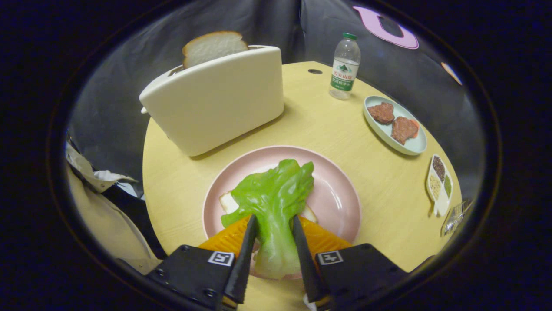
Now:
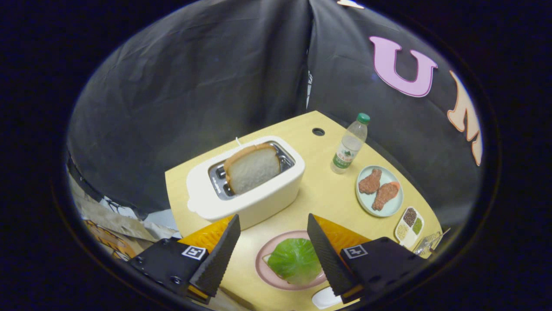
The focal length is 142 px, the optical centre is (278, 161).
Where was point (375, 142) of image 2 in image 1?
[381, 89]
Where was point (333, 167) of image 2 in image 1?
[332, 91]
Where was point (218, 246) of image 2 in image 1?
on the gripper
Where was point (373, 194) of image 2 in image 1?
[389, 125]
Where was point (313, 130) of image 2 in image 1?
[310, 70]
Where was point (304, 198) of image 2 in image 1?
[297, 116]
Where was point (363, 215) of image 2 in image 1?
[382, 148]
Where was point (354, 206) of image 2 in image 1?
[367, 135]
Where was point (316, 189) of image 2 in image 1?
[311, 111]
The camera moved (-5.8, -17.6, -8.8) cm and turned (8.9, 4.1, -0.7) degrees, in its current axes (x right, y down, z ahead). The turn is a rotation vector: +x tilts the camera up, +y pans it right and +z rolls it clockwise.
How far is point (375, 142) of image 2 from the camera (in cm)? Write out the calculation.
Same point in image 1: (381, 89)
Lens distortion: too large to triangulate
Depth by eye ≈ 58.2 cm
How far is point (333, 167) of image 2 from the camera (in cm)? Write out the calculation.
Same point in image 1: (332, 91)
Lens distortion: too large to triangulate
Depth by eye ≈ 43.8 cm
